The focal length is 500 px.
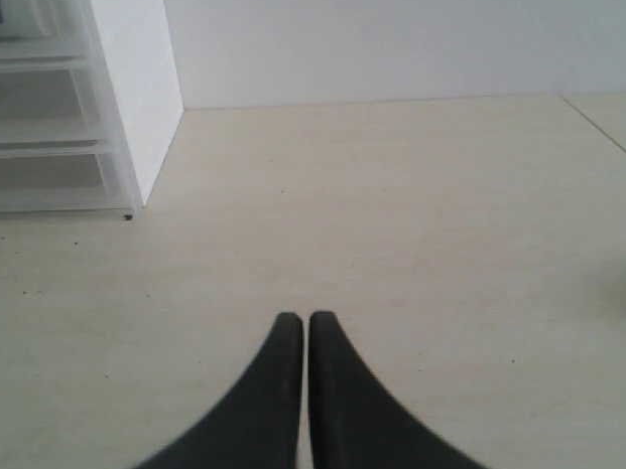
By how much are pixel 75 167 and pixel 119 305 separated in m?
0.15

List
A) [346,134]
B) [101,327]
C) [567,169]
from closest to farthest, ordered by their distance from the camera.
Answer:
[101,327]
[567,169]
[346,134]

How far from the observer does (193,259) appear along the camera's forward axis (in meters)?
0.42

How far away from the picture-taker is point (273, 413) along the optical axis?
0.08 metres

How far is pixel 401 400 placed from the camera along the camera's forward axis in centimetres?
30.7

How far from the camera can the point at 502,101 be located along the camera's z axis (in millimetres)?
655

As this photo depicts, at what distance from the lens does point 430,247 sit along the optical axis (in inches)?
16.55

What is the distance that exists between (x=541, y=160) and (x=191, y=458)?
545mm

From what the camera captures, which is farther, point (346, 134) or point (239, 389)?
point (346, 134)

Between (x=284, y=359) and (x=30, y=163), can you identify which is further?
(x=30, y=163)

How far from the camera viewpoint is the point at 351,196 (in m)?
0.48

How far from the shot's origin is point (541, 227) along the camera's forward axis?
0.44 meters

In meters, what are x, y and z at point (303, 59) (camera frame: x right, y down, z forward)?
(-0.012, -0.223, 0.627)

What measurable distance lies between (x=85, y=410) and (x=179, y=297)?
101 millimetres

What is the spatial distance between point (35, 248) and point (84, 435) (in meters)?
0.21

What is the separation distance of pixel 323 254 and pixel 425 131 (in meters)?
0.26

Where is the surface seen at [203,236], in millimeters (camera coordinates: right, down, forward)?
(-98, 1, 443)

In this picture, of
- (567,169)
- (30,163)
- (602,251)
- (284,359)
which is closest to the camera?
(284,359)

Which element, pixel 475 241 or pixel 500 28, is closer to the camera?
pixel 475 241

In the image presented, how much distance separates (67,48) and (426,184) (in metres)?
0.34

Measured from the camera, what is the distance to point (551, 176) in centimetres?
50.4

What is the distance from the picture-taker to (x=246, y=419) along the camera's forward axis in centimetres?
7.4

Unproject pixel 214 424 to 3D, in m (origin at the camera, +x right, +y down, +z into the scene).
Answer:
(-0.014, 0.027, 0.072)
